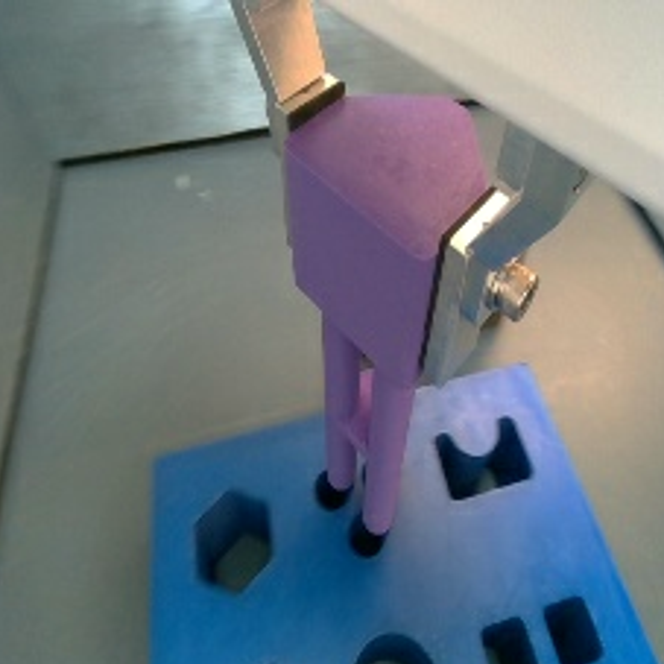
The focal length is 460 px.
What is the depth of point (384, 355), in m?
0.158
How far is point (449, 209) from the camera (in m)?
0.134
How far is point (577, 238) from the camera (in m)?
0.414
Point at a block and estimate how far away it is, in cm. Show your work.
Position in the image: (495, 583)
Endpoints: (153, 557), (609, 557)
Size in the image = 609 - 153 = 456 px
Actual size ≈ 23.3 cm
Distance = focal length · actual size / size in the image = 460 · 23.3 / 456 = 23.5 cm
